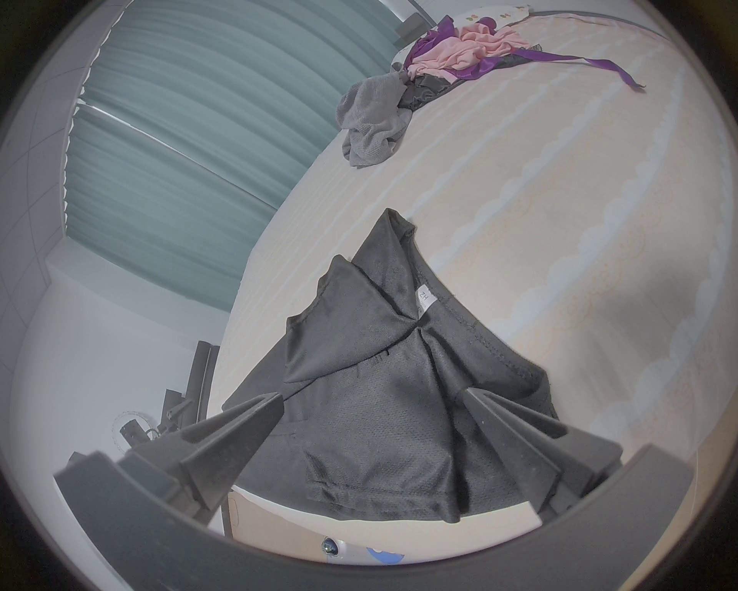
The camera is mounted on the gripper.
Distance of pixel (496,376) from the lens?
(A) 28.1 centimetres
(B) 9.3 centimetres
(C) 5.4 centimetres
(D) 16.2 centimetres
B
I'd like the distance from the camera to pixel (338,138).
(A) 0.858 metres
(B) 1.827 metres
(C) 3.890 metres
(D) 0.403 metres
A
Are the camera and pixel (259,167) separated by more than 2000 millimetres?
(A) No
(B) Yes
A
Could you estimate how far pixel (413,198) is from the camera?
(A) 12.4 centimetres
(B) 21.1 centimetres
B
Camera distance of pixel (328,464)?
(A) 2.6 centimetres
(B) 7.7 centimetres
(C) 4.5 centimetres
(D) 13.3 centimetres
D
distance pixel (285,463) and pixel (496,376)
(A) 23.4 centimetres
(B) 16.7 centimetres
A
